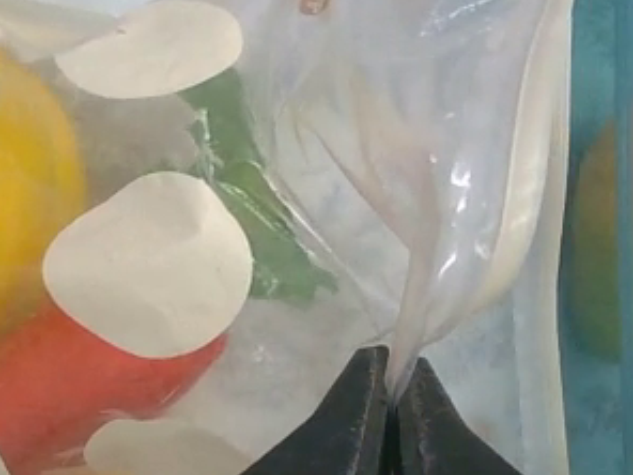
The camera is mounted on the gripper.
Query: For this image, determine the depth of the surface at column 582, row 309.
A: 0.58 m B: 0.33 m
Result: B
Query: what depth is the surface at column 595, row 182 at
A: 0.30 m B: 0.43 m
Result: A
Query: Work out how far the surface at column 379, row 401 is from the surface at column 582, row 309.
A: 0.24 m B: 0.13 m
Result: A
